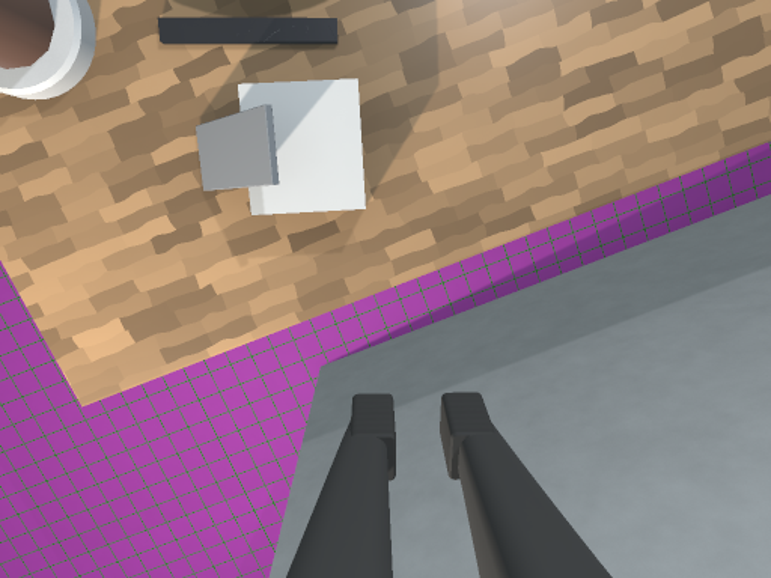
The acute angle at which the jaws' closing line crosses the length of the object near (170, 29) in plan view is 0°.
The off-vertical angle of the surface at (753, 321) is 0°.
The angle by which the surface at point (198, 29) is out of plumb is 90°.
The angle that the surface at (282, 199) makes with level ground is 0°.
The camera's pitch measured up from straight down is 12°.
